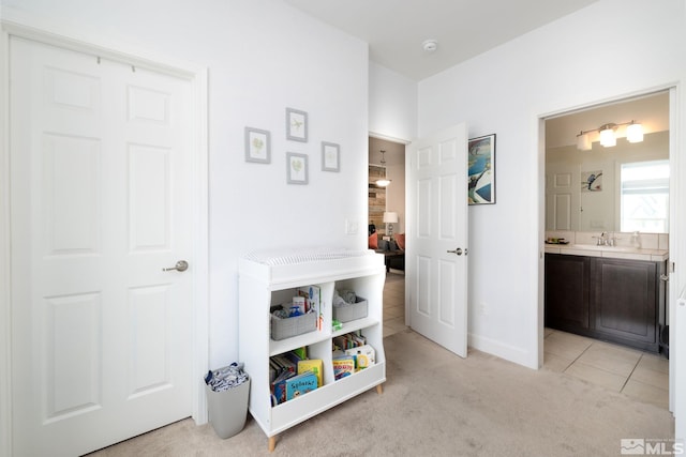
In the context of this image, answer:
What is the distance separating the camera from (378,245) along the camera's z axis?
22.5 feet

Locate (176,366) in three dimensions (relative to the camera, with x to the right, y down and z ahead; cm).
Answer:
(-97, 81, 180)

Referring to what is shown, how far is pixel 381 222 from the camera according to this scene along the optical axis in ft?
25.7

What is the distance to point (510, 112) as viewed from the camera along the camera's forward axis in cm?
259

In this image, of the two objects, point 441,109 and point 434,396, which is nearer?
point 434,396

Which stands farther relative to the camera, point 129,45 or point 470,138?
point 470,138

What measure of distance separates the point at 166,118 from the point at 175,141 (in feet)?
0.43

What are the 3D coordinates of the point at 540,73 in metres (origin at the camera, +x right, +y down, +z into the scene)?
(1.53, -1.21, 2.39)

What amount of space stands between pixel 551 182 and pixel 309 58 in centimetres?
363

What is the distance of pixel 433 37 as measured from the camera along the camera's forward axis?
8.21ft

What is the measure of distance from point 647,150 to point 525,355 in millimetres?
2829

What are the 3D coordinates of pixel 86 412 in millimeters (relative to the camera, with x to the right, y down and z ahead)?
(-1300, 933, 1562)

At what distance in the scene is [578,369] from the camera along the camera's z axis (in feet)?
7.95

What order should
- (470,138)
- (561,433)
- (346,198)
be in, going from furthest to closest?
(470,138) > (346,198) > (561,433)

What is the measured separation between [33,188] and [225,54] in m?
1.21

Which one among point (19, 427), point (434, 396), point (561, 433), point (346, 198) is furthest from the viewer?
point (346, 198)

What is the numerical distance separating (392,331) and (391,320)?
34 centimetres

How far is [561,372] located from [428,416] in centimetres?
128

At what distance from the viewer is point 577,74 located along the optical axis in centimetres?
221

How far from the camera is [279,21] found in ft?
6.74

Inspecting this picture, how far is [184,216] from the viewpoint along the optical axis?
5.94 feet

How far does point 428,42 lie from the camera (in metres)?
2.55

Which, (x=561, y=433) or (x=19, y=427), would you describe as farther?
(x=561, y=433)
